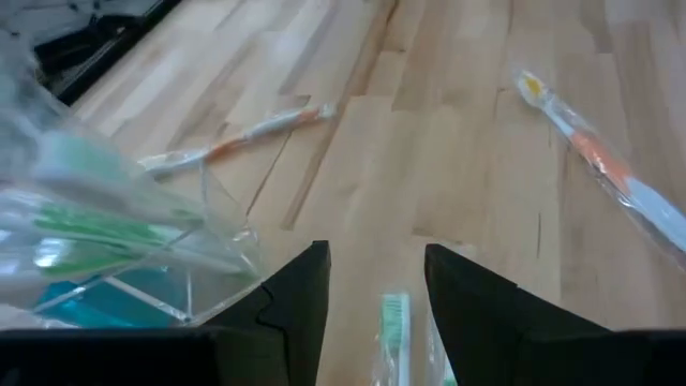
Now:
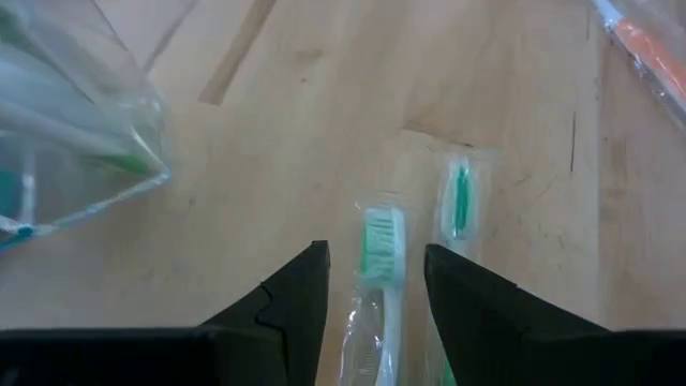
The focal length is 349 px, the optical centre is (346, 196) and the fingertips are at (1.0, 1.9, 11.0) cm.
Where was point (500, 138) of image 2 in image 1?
[482, 235]
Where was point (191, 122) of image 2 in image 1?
[276, 244]
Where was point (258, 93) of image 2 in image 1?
[316, 220]
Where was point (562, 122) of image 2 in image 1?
[529, 218]
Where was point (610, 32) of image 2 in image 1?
[568, 142]
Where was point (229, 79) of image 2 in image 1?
[298, 212]
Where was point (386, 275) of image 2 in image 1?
[397, 339]
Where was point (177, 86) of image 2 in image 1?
[266, 221]
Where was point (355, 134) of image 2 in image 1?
[379, 242]
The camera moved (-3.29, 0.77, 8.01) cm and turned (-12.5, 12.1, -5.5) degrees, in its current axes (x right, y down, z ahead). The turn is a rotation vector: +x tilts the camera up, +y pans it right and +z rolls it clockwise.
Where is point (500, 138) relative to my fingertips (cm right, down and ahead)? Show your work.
In image 1: (482, 235)
Lens distortion: small
With the camera's turn undone = (482, 235) rotated by (12.5, -12.1, 5.5) degrees = (402, 167)
Shift in x = 402 − 500 = -98 px
Pixels from centre = 402 − 346 = 56 px
Depth = (focal length × move right − pixels from centre × move ahead) / shift = (349 × (-3.29) − 56 × 8.01) / (-98) = (-1148.21 − 448.56) / (-98) = -1596.77 / (-98) = 16.3 cm
Right of the camera = (x − centre x) × depth / focal length = (500 − 346) × 16.3 / 349 = 7.2 cm
Down from the camera = (y − centre y) × depth / focal length = (138 − 196) × 16.3 / 349 = -2.7 cm
From the fingertips = (right, down, depth) − fingertips = (7.2, -2.7, 16.3) − (1.0, 1.9, 11.0) = (6.2, -4.6, 5.3) cm
Would the fingertips close on that exact spot? no
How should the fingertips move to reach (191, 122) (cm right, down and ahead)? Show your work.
In image 1: (276, 244)
Lens distortion: small
With the camera's turn undone = (276, 244) rotated by (12.5, -12.1, 5.5) degrees = (194, 157)
Shift in y = 157 − 122 = 35 px
Pixels from centre = 157 − 196 = -39 px
Depth = (focal length × move down − pixels from centre × move ahead) / shift = (349 × 0.77 − (-39) × 8.01) / 35 = (268.73 − (-312.39)) / 35 = 581.12 / 35 = 16.6 cm
Right of the camera = (x − centre x) × depth / focal length = (191 − 346) × 16.6 / 349 = -7.4 cm
Down from the camera = (y − centre y) × depth / focal length = (122 − 196) × 16.6 / 349 = -3.5 cm
From the fingertips = (right, down, depth) − fingertips = (-7.4, -3.5, 16.6) − (1.0, 1.9, 11.0) = (-8.4, -5.4, 5.6) cm
Would the fingertips close on that exact spot? no
